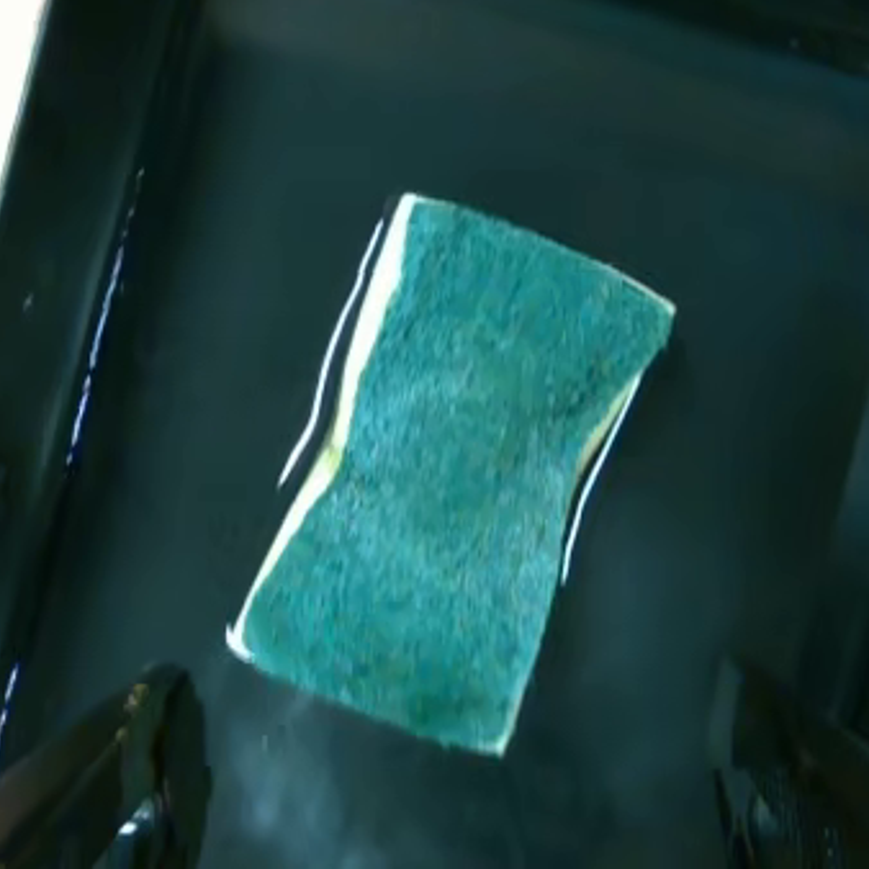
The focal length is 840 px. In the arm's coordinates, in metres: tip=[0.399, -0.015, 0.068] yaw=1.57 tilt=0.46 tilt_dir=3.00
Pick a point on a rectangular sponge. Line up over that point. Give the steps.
Rectangular sponge: pixel (458, 471)
Going straight down, the gripper lands at: (434, 604)
Offset right in the picture: about 0.004 m
Offset up in the picture: about 0.023 m
Picture right, in the arm's axes = (cos(yaw), sin(yaw)) = (cos(1.57), sin(1.57)) = (0.001, 1.000)
Picture up, in the arm's axes = (-sin(yaw), cos(yaw)) = (-1.000, 0.001)
Move = offset right * picture right + offset up * picture up = 0.004 * (0.001, 1.000) + 0.023 * (-1.000, 0.001) = (-0.023, 0.004) m
Goal = tip + move = (0.399, -0.015) + (-0.023, 0.004) = (0.376, -0.011) m
Length of the move = sqrt((-0.023)^2 + 0.004^2) = 0.023 m
Lined up to begin with (within 0.02 m)? 0.023 >= 0.02, so no
